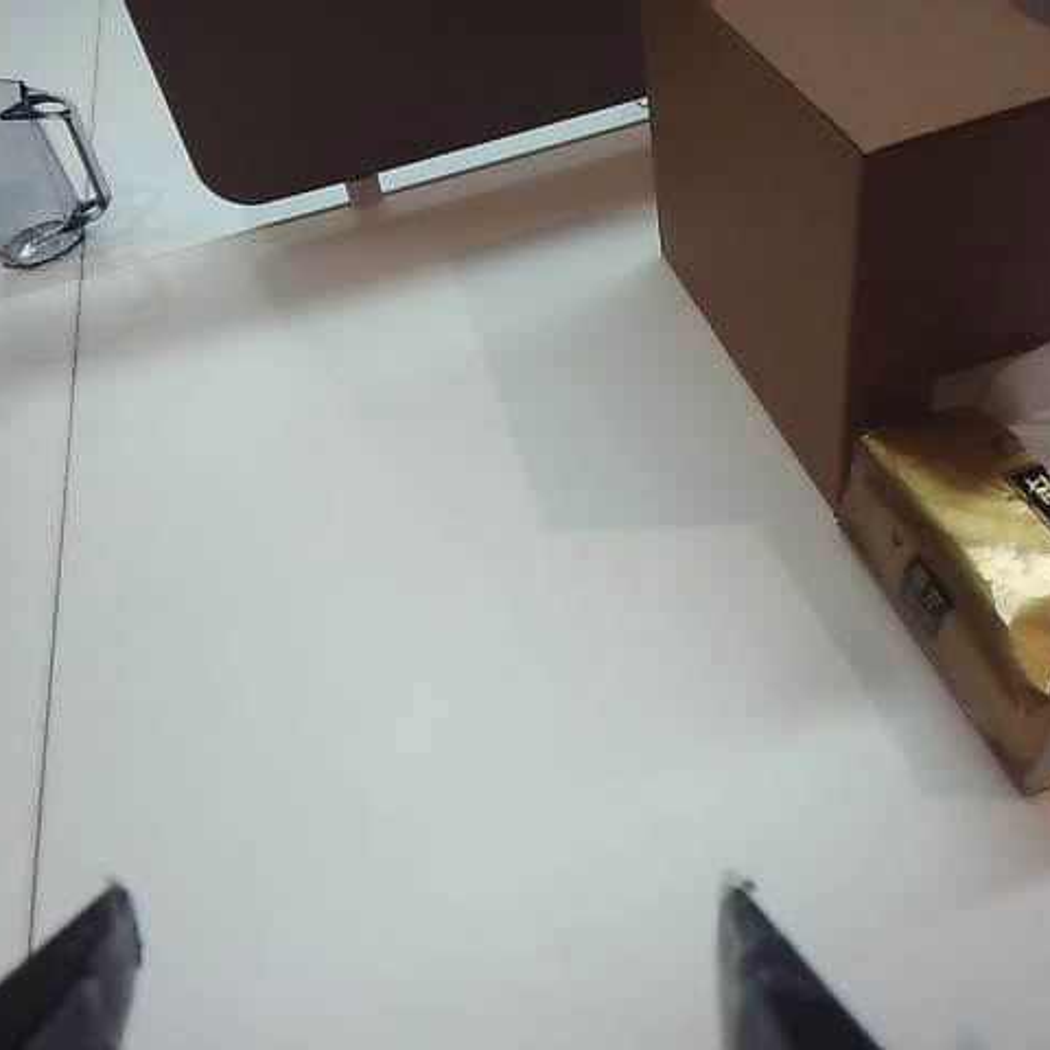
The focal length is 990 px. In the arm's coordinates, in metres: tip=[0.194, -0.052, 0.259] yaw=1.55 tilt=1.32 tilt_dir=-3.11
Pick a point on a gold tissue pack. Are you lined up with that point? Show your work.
Gold tissue pack: at (1048, 633)
Spot straight below the gripper: below the image
Offset right in the image ≈ 0.143 m
Offset up in the image ≈ 0.166 m
Image right, in the arm's axes = (cos(yaw), sin(yaw)) = (cos(1.55), sin(1.55)) = (0.021, 1.000)
Image up, in the arm's axes = (-sin(yaw), cos(yaw)) = (-1.000, 0.021)
Move = offset right × image right + offset up × image up = 0.143 × (0.021, 1.000) + 0.166 × (-1.000, 0.021) = (-0.163, 0.146) m
Target = tip + move = (0.194, -0.052) + (-0.163, 0.146) = (0.031, 0.094) m
Distance to move = √((-0.163)² + 0.146²) = 0.219 m
Lined up (within 0.02 m)? 0.219 ≥ 0.02, so no
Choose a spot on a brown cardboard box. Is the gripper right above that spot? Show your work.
Brown cardboard box: at (882, 165)
Spot straight below the gripper: below the image
Offset right in the image ≈ 0.110 m
Offset up in the image ≈ 0.266 m
Image right, in the arm's axes = (cos(yaw), sin(yaw)) = (cos(1.55), sin(1.55)) = (0.021, 1.000)
Image up, in the arm's axes = (-sin(yaw), cos(yaw)) = (-1.000, 0.021)
Move = offset right × image right + offset up × image up = 0.110 × (0.021, 1.000) + 0.266 × (-1.000, 0.021) = (-0.264, 0.116) m
Target = tip + move = (0.194, -0.052) + (-0.264, 0.116) = (-0.070, 0.064) m
Distance to move = √((-0.264)² + 0.116²) = 0.288 m
Lined up (within 0.02 m)? 0.288 ≥ 0.02, so no
